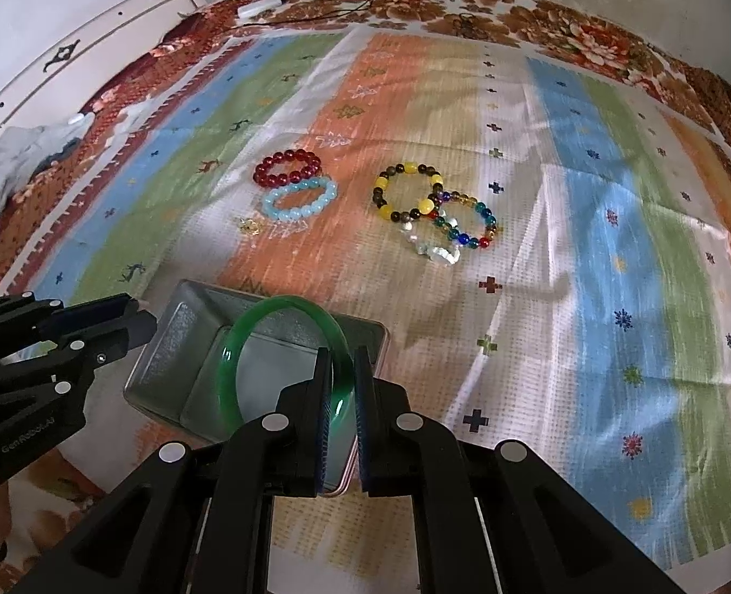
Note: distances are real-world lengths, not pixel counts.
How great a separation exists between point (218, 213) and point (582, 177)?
409 mm

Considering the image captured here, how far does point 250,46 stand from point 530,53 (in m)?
0.631

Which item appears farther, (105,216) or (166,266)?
(105,216)

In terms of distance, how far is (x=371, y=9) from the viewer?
2.019 ft

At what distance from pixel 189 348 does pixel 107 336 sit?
3.96 inches

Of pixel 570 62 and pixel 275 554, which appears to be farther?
pixel 570 62

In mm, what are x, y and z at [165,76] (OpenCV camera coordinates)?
(-470, -521, 551)

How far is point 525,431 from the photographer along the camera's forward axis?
0.634ft

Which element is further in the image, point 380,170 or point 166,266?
point 380,170

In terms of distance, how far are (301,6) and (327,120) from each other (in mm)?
672

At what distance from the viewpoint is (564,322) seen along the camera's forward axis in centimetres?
23.5

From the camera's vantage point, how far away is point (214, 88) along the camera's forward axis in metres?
0.476

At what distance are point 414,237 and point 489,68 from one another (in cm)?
41.7

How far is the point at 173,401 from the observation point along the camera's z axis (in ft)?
0.656

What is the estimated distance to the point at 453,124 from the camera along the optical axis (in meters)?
0.363

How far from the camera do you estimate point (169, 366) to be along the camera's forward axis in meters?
0.193

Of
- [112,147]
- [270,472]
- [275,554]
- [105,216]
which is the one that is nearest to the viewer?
[270,472]

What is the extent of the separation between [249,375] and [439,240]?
0.193 m

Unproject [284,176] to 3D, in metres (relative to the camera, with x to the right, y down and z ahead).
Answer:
(-0.083, -0.123, 0.319)

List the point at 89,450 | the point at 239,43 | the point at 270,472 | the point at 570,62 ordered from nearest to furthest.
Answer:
1. the point at 270,472
2. the point at 89,450
3. the point at 570,62
4. the point at 239,43

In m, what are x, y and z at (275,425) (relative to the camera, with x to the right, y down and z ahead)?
(-0.022, 0.032, 0.075)

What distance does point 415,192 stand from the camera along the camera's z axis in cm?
31.4

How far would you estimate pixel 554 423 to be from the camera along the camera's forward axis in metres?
0.196
